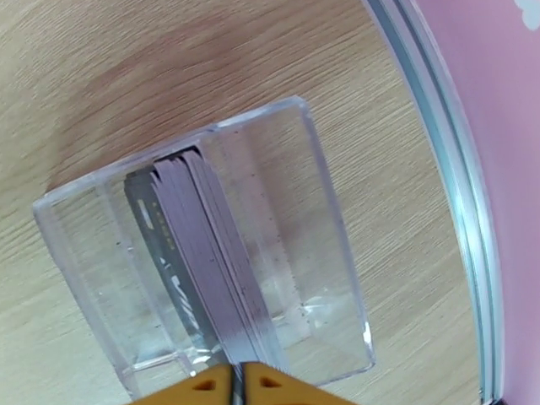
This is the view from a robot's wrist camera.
Q1. Sweeping a vertical line from the image's left edge toward its right, would it reach the aluminium rail seen at column 451, row 138 before the credit cards seen at column 197, row 247?
A1. No

Q2. If x-coordinates increased from the right edge toward the left edge, would the credit cards seen at column 197, row 247 have a higher x-coordinate than the aluminium rail seen at column 451, row 138?
A2. Yes

Q3. Trimming the image upward from its lower edge, which of the credit cards seen at column 197, row 247 or the aluminium rail seen at column 451, row 138 is the last to be trimmed off?
A3. The aluminium rail

